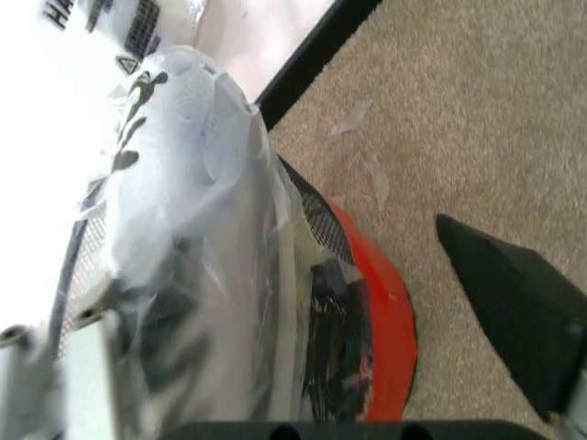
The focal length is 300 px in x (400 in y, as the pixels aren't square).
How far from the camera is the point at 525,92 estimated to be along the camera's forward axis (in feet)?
0.948

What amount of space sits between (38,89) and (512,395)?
0.555 metres

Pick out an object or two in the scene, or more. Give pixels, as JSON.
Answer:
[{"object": "black wire-mesh trash bin", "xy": [367, 302]}]

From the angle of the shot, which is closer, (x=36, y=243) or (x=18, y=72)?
(x=18, y=72)

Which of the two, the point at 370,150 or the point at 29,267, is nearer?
the point at 370,150

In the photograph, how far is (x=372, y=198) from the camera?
14.50 inches

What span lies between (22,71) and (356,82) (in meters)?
0.405

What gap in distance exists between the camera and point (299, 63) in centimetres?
43.2

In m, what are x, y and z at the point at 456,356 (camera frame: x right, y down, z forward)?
(0.159, 0.096, 0.283)

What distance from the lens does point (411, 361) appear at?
0.961 feet

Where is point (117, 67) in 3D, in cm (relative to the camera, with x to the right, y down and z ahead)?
(-18.5, -12.5, 31.4)

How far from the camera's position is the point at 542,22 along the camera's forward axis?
11.39 inches

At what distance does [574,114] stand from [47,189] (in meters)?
0.658

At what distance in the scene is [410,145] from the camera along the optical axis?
1.150 feet

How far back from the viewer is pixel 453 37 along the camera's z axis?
13.35 inches

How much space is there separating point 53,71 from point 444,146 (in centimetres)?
42.3

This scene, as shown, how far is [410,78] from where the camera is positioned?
1.193ft

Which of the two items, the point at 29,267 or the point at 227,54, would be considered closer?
the point at 227,54
